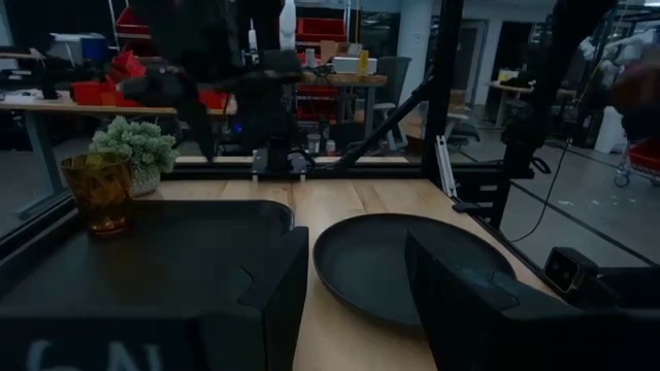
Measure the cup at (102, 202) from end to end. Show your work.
True size: about 13.5 cm
Opposite edges: (93, 153), (109, 234)
Size in pixels = sqrt((109 - 93)^2 + (234 - 153)^2) = 83 px
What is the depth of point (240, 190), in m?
0.694
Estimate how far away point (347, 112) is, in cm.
295.9
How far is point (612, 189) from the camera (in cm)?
314.2
